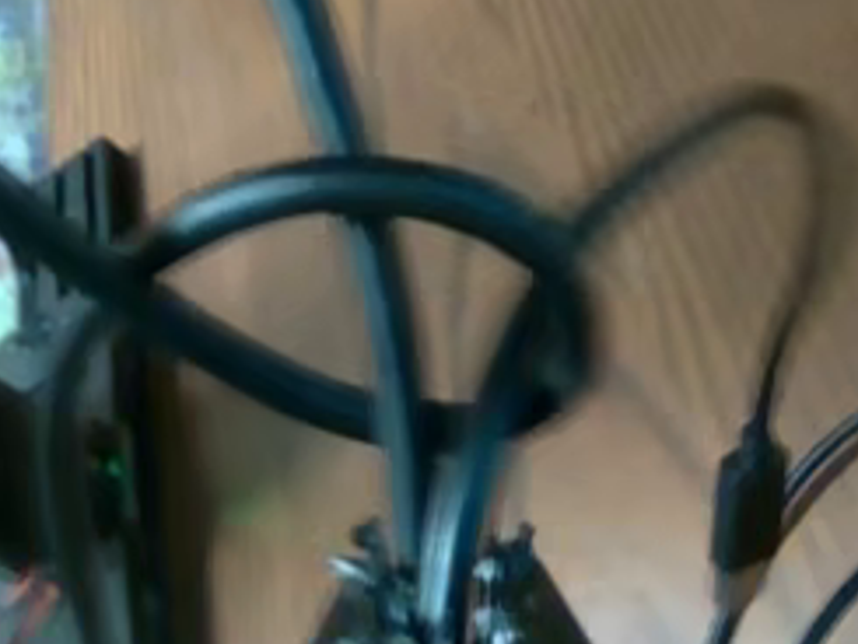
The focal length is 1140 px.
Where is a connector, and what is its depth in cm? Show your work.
Position in the image: (751, 470)
Endpoints: (735, 612), (758, 428)
Apparent span = √((758 - 735)² + (612 - 428)²) = 185 px
Actual span ≈ 5.3 cm
Distance from the camera = focal length · actual span / apparent span = 1140 · 5.3 / 185 = 32.7 cm
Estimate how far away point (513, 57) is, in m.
0.469
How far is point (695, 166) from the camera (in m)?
0.393
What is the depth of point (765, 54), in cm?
40.0
